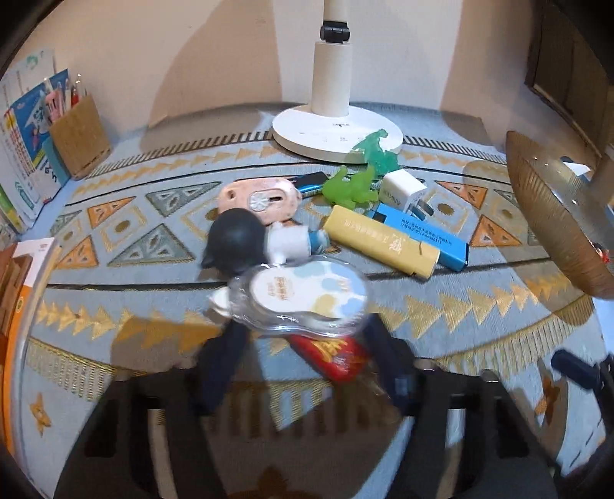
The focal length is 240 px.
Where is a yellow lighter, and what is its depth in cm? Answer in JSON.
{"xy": [382, 243], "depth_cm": 14.1}
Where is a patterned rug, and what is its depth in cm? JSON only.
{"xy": [124, 300], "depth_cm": 12.7}
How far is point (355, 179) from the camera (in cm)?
17.4
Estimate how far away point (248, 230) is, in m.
0.12
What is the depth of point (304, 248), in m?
0.13
